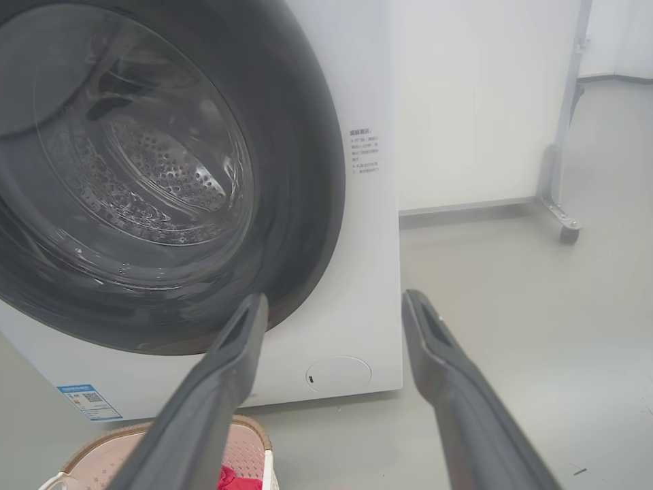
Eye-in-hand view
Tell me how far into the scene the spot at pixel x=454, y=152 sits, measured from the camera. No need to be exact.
88 cm
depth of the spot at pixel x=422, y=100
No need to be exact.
81 cm
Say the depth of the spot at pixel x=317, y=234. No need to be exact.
36 cm
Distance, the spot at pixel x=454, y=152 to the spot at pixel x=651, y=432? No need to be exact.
69 cm
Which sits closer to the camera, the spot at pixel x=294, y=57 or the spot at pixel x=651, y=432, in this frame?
the spot at pixel x=294, y=57
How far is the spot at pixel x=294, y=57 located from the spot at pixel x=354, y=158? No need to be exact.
11 cm
